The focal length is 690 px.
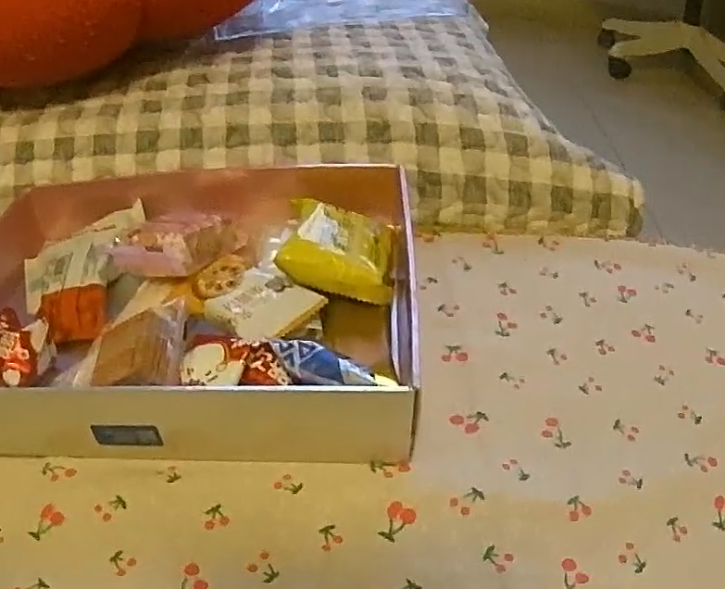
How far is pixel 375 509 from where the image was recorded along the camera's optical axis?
0.904 feet

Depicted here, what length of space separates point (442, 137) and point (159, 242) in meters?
0.202

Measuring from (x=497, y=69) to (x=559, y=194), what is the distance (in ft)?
0.500

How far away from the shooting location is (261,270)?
364mm

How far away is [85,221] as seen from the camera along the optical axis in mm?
446

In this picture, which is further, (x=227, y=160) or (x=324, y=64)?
(x=324, y=64)

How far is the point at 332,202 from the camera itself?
1.435ft

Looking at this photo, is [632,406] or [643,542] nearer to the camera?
[643,542]

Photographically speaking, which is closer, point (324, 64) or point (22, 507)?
point (22, 507)

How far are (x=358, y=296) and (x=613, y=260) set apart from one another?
0.181 metres

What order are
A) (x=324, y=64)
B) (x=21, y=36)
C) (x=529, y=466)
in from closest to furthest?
(x=529, y=466) < (x=21, y=36) < (x=324, y=64)

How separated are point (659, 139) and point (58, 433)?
1.500 meters

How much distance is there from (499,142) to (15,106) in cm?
36.1

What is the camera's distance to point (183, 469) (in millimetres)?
291

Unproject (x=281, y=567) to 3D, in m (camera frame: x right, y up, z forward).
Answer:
(-0.031, -0.106, 0.253)

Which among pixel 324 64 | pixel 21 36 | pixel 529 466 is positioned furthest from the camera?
pixel 324 64

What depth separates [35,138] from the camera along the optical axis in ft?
1.477

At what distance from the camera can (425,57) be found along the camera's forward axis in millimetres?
521

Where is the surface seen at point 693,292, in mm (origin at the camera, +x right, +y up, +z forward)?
(209, 10, 405)

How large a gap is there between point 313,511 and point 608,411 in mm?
155

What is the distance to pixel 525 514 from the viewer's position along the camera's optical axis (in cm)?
27.3

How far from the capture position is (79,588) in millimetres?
244

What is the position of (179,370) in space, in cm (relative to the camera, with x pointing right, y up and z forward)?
(-7.9, -3.2, 29.1)
